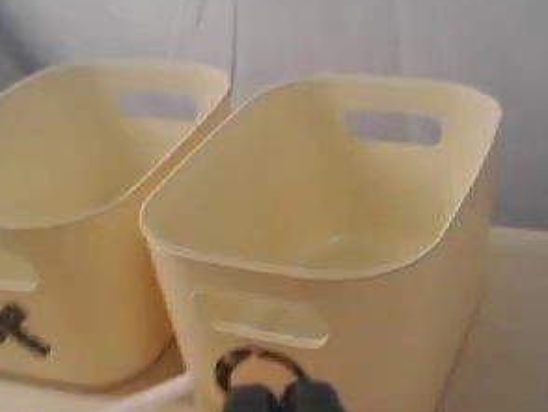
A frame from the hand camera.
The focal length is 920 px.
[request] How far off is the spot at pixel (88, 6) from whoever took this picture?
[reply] approx. 97.6 centimeters
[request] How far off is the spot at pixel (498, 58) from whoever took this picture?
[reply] approx. 80.5 centimeters
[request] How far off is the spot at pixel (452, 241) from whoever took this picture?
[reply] approx. 50.3 centimeters
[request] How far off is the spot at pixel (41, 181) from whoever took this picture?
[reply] approx. 74.3 centimeters
